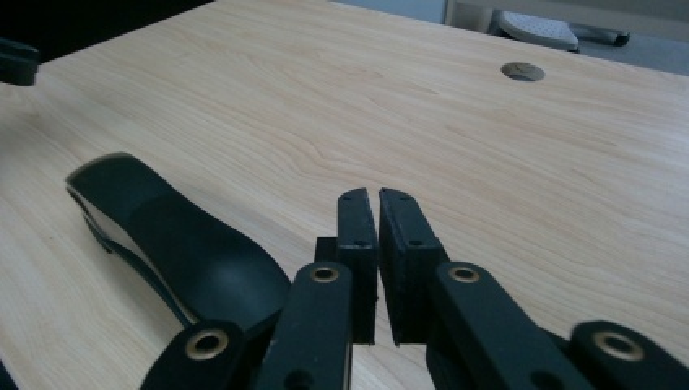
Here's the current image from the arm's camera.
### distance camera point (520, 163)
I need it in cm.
31.0 cm

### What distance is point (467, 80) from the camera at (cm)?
41.3 cm

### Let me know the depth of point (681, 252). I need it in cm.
24.0 cm

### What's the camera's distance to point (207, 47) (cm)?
50.1 cm

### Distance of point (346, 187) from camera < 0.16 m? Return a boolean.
false

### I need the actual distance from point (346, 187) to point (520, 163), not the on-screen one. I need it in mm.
155 mm

